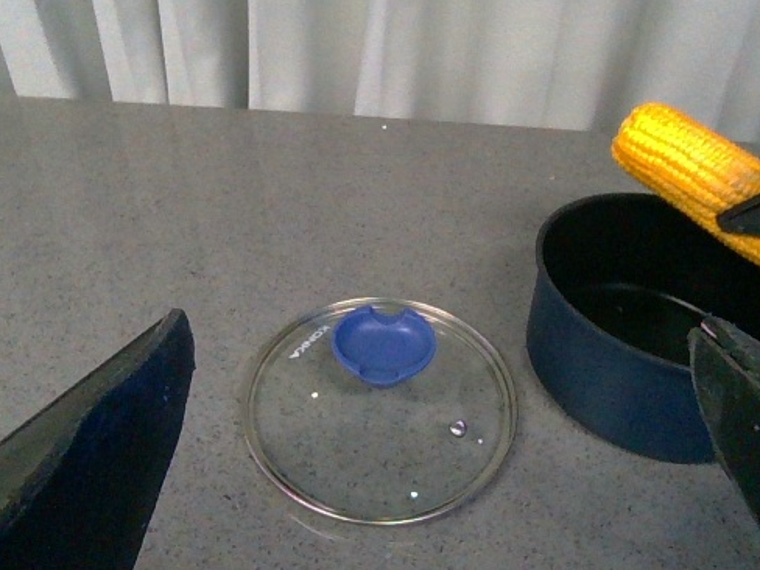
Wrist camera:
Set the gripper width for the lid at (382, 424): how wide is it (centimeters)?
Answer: My estimate is 16.7 centimeters.
